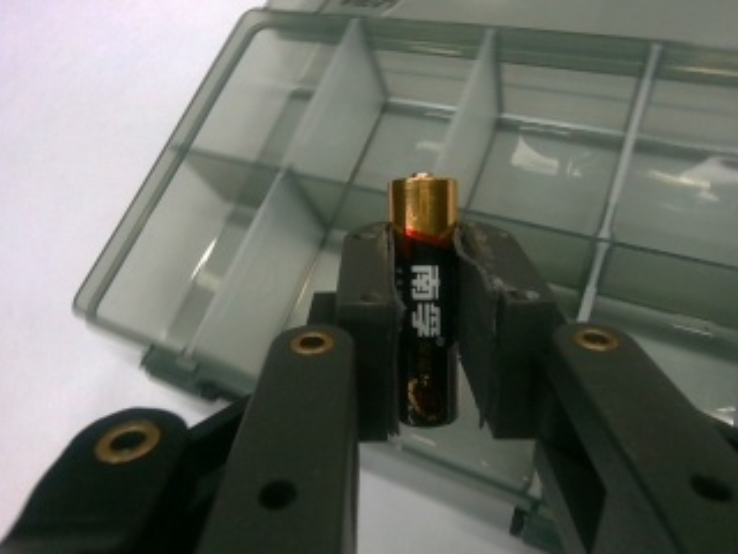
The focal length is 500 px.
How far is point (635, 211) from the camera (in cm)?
16.7
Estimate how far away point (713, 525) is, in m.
0.045
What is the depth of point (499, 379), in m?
0.077
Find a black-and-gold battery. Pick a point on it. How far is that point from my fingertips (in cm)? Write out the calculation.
Where the fingertips would meet: pixel (426, 306), depth ≈ 11.2 cm
Black-and-gold battery: pixel (423, 195), depth ≈ 8.9 cm
Forward = object depth − fingertip depth = 8.9 − 11.2 = -2.3 cm
Right of the fingertips ≈ -0.2 cm
Down from the fingertips ≈ -2.1 cm
Total distance = √(forward² + right² + down²) = √((-2.3)² + (-0.2)² + (-2.1)²) = 3.1 cm
